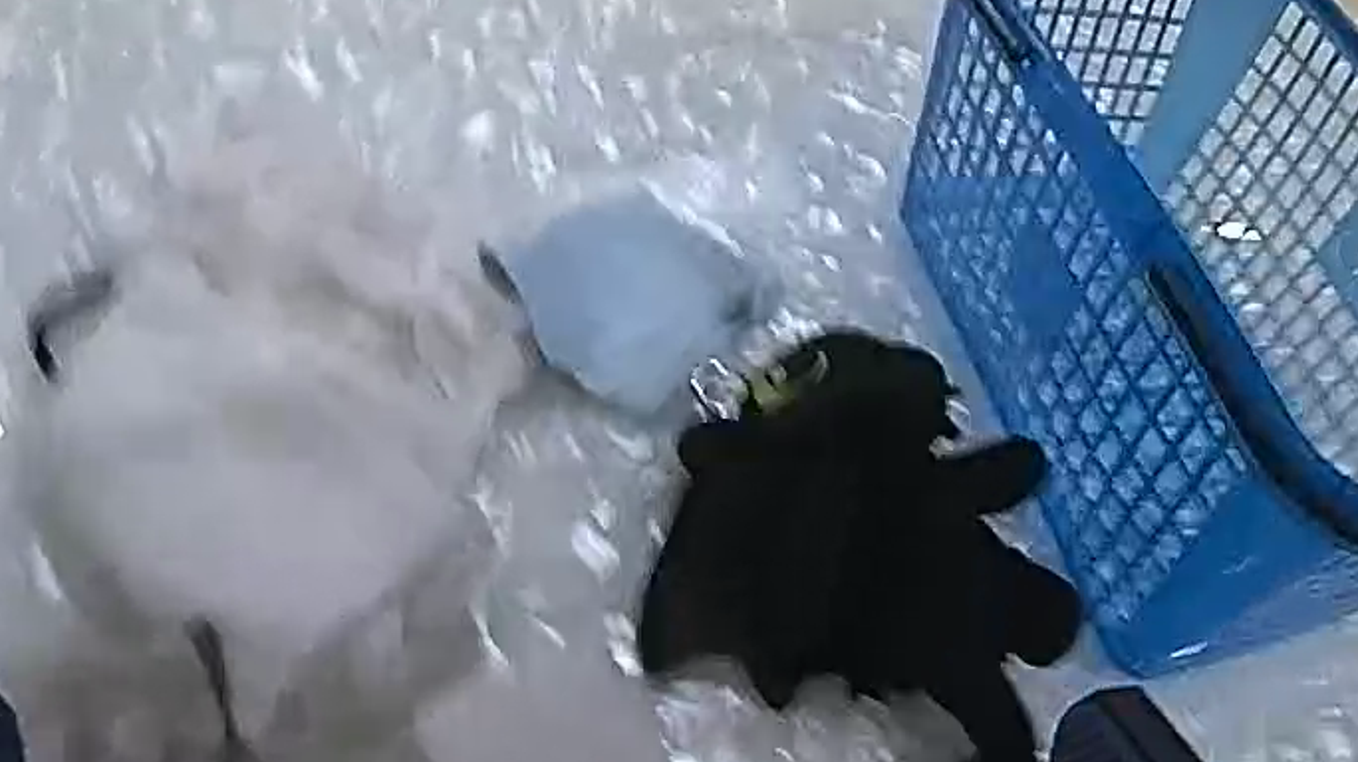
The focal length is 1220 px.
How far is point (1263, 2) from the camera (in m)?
0.387
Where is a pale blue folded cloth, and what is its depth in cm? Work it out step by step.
Pixel: (640, 304)
Edges: (538, 225), (710, 366)
Size in pixels = √((710 - 538)² + (366 - 225)²) = 222 px
True size ≈ 8.0 cm
Depth = focal length · true size / size in pixels = 1220 · 8.0 / 222 = 44.0 cm
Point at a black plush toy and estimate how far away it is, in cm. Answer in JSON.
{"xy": [838, 542], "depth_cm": 32.6}
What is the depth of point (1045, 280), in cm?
34.6
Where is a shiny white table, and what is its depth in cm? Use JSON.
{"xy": [114, 116], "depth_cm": 47.5}
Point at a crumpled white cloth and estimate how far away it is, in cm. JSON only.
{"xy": [272, 433], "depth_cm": 33.9}
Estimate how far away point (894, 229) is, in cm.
46.5
